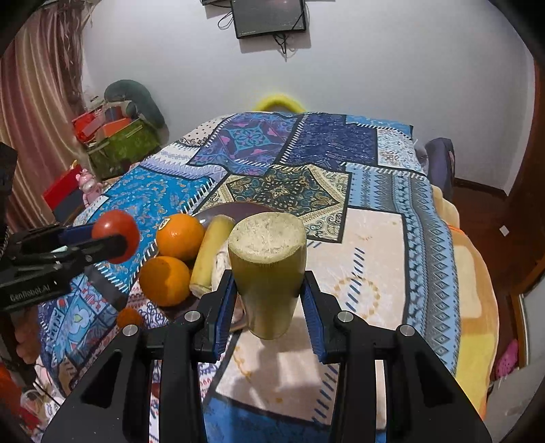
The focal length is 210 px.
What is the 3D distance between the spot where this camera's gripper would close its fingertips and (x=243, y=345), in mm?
101

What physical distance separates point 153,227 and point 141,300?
140 millimetres

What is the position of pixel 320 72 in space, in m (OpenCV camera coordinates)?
(0.306, -0.866, 0.936)

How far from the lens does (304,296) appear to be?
105mm

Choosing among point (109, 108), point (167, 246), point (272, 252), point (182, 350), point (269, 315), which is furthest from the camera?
point (109, 108)

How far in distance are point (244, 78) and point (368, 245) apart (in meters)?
1.245

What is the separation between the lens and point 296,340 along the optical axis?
0.186 meters

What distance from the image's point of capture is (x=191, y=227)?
0.815 feet

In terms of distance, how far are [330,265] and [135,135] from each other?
1568 millimetres

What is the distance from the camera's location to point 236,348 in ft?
0.597

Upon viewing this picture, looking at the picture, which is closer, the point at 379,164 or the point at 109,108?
the point at 379,164

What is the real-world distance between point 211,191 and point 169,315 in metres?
0.237

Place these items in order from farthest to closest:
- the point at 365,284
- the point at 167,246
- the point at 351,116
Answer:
the point at 351,116
the point at 167,246
the point at 365,284

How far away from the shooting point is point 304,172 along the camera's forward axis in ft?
1.252

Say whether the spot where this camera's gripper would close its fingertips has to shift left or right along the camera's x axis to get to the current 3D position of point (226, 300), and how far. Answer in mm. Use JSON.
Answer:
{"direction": "left", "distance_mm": 19}

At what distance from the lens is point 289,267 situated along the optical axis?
9.1 centimetres

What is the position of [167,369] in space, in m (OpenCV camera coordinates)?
(-0.031, 0.044, 0.049)

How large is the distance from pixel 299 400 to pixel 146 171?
513 mm

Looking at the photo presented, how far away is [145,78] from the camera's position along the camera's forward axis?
107.9cm

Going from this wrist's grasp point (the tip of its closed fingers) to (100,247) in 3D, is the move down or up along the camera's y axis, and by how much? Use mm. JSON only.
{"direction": "up", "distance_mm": 21}

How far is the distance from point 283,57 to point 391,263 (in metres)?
1.215

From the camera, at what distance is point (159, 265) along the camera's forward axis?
0.210 meters

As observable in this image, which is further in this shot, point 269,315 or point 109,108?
point 109,108

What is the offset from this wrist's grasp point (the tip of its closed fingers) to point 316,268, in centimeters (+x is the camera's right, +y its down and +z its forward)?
(5.8, 1.4, 11.1)

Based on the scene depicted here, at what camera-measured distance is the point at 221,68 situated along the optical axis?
1.015 meters

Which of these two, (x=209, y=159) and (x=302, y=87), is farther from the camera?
(x=302, y=87)

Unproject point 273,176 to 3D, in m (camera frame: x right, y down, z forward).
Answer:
(0.014, -0.096, 0.399)
